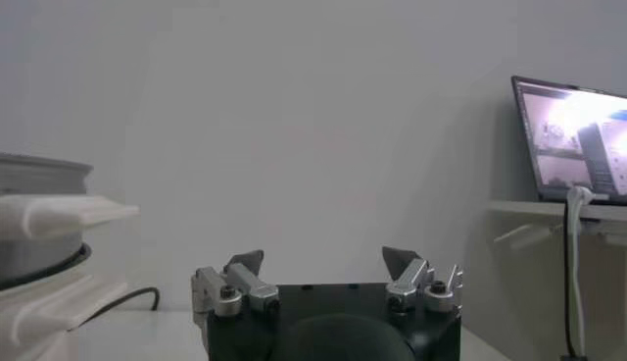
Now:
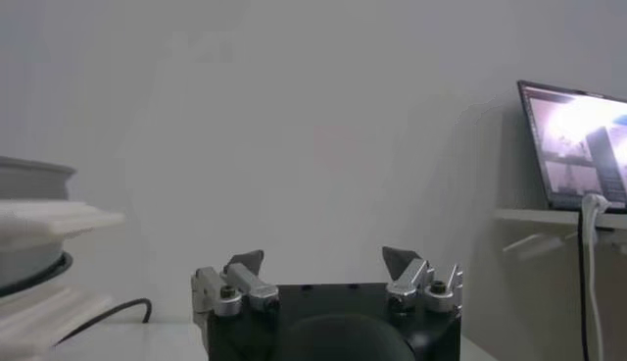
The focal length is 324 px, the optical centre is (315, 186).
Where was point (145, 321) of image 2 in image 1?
[153, 308]
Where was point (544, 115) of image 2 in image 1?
[536, 109]
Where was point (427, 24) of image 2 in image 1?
[423, 21]
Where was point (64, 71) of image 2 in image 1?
[72, 70]
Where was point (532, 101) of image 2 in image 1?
[525, 96]
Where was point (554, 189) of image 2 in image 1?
[545, 182]
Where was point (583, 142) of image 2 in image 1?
[574, 136]
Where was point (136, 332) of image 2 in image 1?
[145, 319]
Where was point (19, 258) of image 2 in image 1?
[49, 246]
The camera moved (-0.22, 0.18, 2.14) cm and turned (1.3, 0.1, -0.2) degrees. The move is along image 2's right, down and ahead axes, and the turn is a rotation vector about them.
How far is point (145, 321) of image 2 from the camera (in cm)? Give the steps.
Match in image 1: (153, 308)
Lens distortion: small
Corrected for the turn = (153, 308) rotated by (-1.3, -0.1, 0.2) degrees = (150, 316)
Shift in x = 150 - 145 = 5 px, too small to triangulate
Estimated depth: about 49.0 cm
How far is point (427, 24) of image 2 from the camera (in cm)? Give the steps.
Match in image 1: (423, 21)
Lens distortion: small
Corrected for the turn = (423, 21) rotated by (-1.3, -0.1, 0.2) degrees = (422, 31)
Shift in y = 31 - 24 = 7 px, too small to triangulate
Estimated depth: about 57.8 cm
